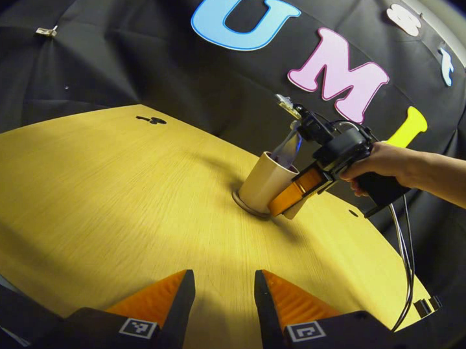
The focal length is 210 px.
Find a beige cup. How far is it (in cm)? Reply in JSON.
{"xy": [269, 179], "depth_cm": 34.6}
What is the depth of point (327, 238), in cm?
42.1
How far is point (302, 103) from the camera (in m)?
0.642
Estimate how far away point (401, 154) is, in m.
0.198
